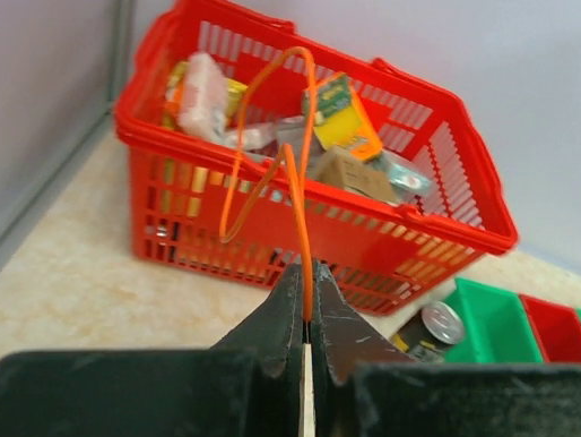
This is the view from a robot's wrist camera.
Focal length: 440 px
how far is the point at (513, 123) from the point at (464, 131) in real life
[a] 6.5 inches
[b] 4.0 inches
a

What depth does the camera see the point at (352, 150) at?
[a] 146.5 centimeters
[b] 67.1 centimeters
b

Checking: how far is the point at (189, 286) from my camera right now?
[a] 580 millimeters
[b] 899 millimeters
a

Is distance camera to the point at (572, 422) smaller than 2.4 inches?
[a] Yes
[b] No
a

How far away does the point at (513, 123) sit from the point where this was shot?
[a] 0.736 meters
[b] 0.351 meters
a

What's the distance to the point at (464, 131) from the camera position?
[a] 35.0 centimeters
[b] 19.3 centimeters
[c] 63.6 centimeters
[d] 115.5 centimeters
c

